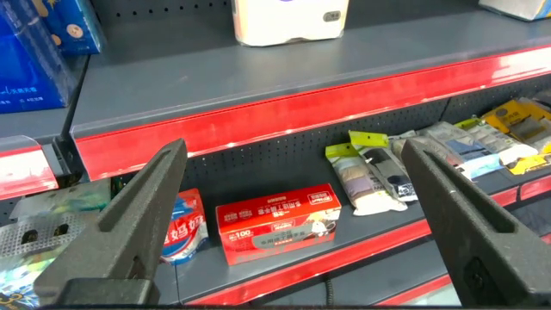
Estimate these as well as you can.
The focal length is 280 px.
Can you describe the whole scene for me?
Dark gray store shelves with red front strips hold a mix of packaged goods, including a red box, a red and white packet, and a row of clear bags with bright yellow-green tops. Part of a white item and some blue packaging sit on the shelf above. Two dark gripper jaws extend into the view from the left and right.

is the red rectangular carton at pixel (277, 222) closer than 100 cm to the camera
(Y/N)
Y

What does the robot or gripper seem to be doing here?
It seems to be reaching toward a store shelf, perhaps to pick up or place a product.

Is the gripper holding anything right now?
No, its two dark jaws are open with nothing gripped between them.

